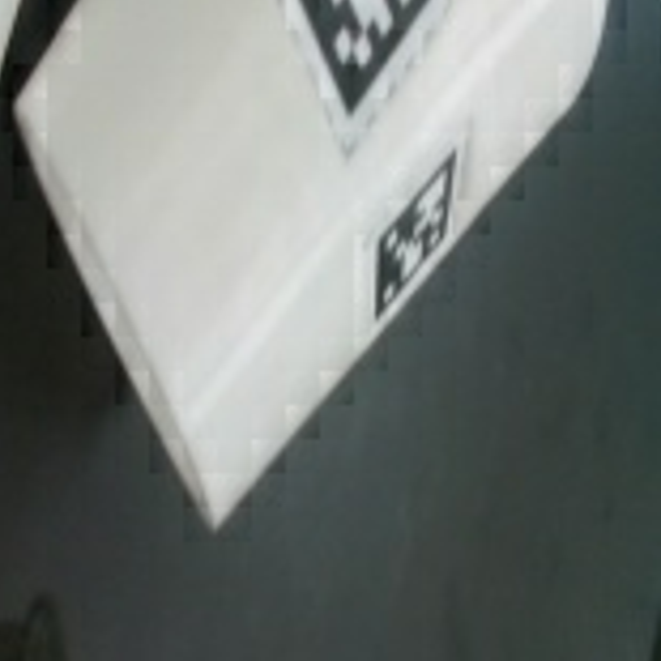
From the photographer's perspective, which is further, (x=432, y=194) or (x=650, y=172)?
(x=650, y=172)

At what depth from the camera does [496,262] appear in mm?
256

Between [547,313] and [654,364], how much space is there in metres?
0.089

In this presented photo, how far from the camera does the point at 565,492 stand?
29.1 cm

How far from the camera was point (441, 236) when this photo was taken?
0.151m

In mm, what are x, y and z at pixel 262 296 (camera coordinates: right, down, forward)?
(-12, -3, 118)

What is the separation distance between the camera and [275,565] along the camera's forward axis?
200 mm

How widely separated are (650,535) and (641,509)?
0.013 meters

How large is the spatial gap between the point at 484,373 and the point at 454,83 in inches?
5.35

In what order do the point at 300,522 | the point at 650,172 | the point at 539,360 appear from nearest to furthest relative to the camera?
the point at 300,522, the point at 539,360, the point at 650,172

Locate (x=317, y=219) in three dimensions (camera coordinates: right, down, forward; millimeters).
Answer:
(-2, -11, 120)

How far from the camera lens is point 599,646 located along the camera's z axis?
312 millimetres

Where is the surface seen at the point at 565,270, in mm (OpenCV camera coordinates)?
(98, -14, 284)

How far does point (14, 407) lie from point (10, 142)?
0.034m

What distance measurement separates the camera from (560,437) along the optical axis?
28.7cm

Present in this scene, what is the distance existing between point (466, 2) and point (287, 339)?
0.049m

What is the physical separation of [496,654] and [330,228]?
0.179m

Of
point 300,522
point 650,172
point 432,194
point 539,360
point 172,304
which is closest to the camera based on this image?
point 172,304

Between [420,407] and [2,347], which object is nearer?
[2,347]

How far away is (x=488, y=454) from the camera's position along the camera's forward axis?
25.8 centimetres

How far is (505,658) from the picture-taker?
0.887 ft

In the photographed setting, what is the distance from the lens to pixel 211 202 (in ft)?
0.375

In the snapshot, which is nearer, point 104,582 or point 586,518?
point 104,582
